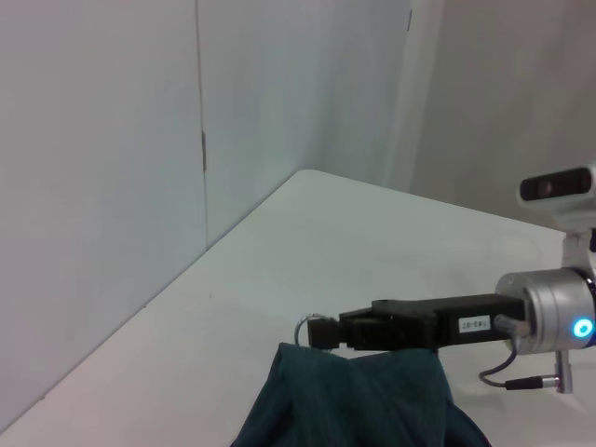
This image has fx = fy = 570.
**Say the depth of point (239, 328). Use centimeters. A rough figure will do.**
56

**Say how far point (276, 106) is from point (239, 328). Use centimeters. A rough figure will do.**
29

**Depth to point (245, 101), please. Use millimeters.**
623

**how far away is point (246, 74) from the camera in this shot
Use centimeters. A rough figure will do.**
61

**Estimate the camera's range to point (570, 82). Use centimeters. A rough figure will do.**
127

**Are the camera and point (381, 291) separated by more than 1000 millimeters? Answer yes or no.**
no

